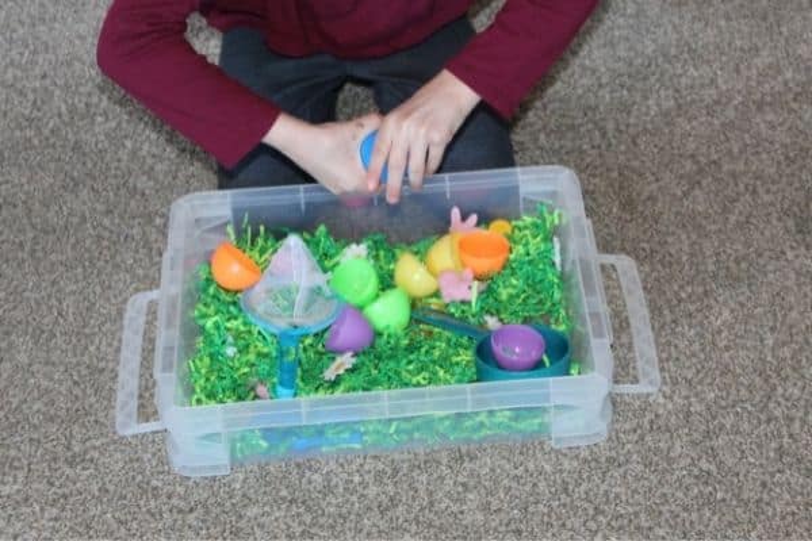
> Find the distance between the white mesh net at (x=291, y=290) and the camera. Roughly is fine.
146 centimetres
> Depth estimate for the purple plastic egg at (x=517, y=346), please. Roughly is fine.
141 centimetres
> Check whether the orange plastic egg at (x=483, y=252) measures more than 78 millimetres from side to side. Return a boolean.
False
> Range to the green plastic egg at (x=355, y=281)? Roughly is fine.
147 centimetres
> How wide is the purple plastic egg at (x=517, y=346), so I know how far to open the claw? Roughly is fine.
4 centimetres
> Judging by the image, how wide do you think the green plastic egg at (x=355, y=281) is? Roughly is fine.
4 centimetres
